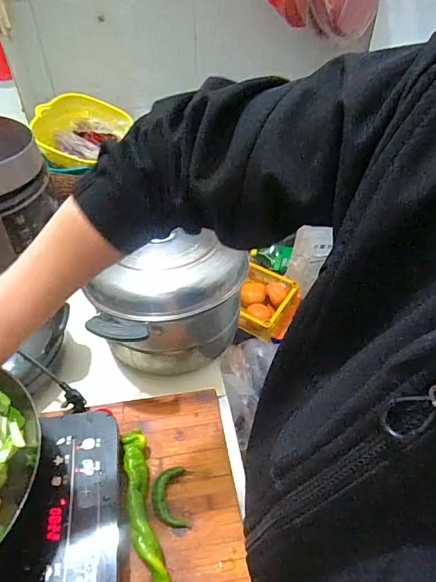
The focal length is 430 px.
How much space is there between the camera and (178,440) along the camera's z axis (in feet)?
2.08

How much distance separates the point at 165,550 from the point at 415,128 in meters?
0.54

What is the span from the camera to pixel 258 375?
4.440ft

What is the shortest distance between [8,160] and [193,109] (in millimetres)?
563

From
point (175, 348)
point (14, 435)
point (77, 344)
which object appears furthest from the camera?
point (77, 344)

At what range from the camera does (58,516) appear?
50.4cm

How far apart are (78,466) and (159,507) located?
0.396ft

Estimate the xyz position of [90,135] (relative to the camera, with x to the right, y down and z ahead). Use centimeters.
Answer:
(-35.3, -41.7, 120.0)

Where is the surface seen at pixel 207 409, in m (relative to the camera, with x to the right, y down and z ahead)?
(-0.019, 0.195, 0.676)

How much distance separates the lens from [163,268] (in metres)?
0.63

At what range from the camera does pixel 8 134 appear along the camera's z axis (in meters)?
0.83

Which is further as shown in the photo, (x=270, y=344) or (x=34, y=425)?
(x=270, y=344)

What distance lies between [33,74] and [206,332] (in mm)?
1120

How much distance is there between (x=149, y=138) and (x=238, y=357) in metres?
1.18

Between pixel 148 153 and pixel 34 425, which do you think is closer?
pixel 148 153

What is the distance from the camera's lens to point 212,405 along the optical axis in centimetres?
68.1

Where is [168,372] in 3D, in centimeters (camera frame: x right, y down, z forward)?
(-9.1, 15.0, 75.5)

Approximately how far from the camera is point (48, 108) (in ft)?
3.86

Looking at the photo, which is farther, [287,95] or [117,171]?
[117,171]

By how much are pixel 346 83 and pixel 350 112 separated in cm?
2.3

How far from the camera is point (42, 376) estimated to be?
2.300 feet

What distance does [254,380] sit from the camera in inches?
53.17

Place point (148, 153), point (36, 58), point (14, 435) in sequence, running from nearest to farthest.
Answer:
point (148, 153) < point (14, 435) < point (36, 58)
